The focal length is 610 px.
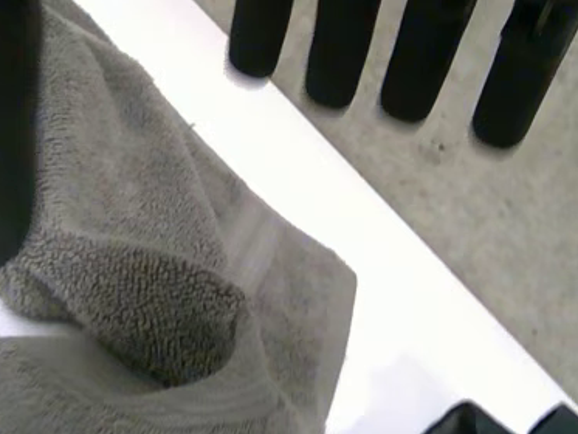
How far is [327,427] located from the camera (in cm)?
31.8

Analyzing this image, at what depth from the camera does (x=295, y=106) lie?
2.132 feet

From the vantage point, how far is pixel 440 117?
60.1 cm

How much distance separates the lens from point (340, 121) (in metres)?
0.654

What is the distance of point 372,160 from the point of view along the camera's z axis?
643mm

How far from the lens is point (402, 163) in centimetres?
62.8

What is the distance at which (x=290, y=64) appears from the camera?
664 millimetres

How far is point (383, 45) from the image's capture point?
0.629 meters
